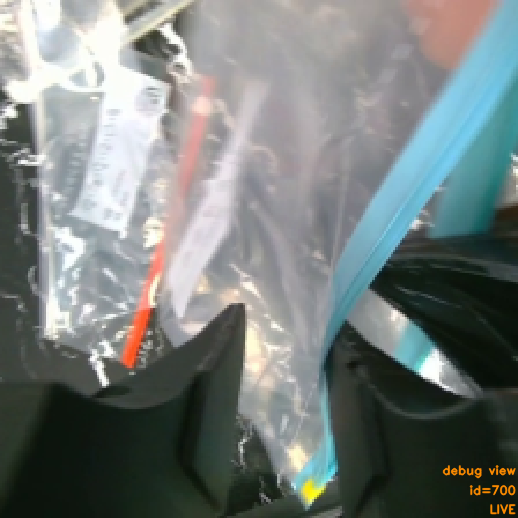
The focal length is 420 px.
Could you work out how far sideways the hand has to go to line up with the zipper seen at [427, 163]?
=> Something like 3.3 centimetres right.
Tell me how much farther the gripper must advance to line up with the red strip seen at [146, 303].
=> Approximately 13.6 centimetres.
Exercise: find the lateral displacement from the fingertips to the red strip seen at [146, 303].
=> 12.8 centimetres left, roughly.
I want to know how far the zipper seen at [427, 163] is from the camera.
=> I'd estimate 9.4 centimetres.
